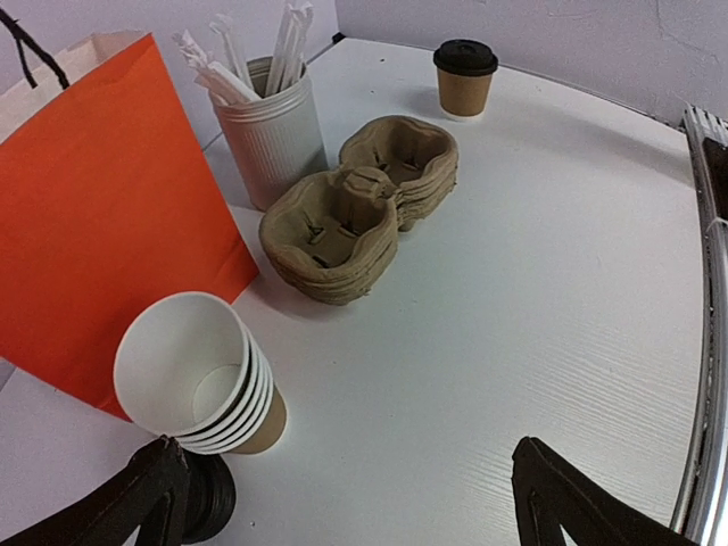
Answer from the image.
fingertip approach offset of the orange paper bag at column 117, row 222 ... 15.6 cm.
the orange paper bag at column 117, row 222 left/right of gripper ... Left.
